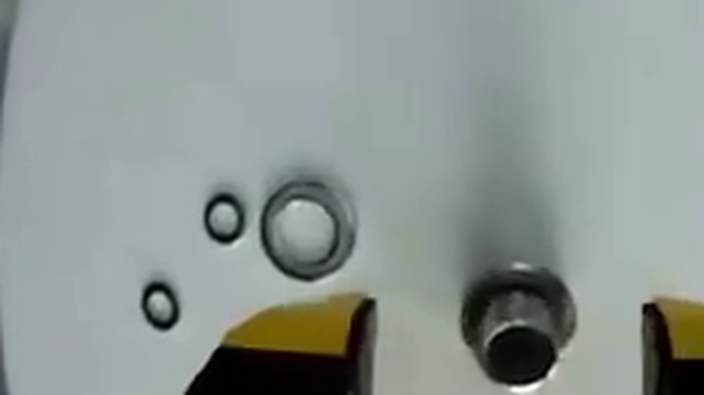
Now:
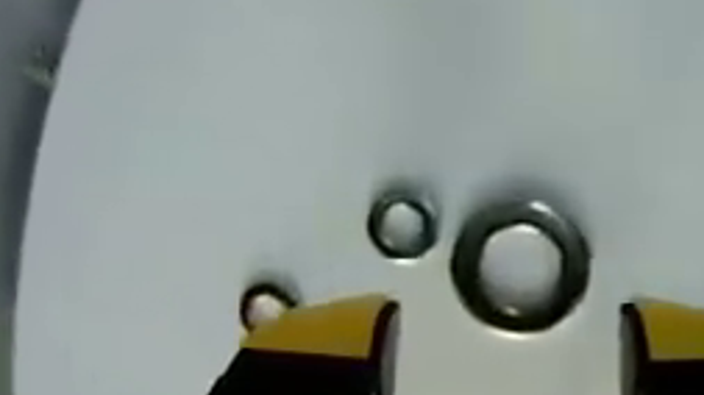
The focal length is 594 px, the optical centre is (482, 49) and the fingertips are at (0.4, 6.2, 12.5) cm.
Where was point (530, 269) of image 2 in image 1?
[313, 233]
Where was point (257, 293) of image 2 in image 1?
[151, 292]
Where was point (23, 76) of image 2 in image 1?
out of view
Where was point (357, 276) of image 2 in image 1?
[207, 263]
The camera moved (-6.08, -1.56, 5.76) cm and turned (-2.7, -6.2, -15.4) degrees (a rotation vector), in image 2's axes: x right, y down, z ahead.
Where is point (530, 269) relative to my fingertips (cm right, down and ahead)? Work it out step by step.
Same point in image 1: (313, 233)
Lens distortion: too large to triangulate
Depth by eye ≈ 14.1 cm
Right of the camera ≈ 1.2 cm
Down from the camera ≈ 5.5 cm
From the fingertips = (right, down, depth) - fingertips = (1.2, 5.5, 14.1) - (0.4, 6.2, 12.5) = (0.8, -0.7, 1.6) cm
Between the fingers? no
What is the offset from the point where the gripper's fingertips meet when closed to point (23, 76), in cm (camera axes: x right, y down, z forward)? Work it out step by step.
Same point in image 1: out of view, so can't triangulate
Depth by eye ≈ 16.8 cm
Right of the camera ≈ -16.7 cm
Down from the camera ≈ 1.0 cm
From the fingertips = (right, down, depth) - fingertips = (-16.7, 1.0, 16.8) - (0.4, 6.2, 12.5) = (-17.1, -5.2, 4.3) cm
Between the fingers? no
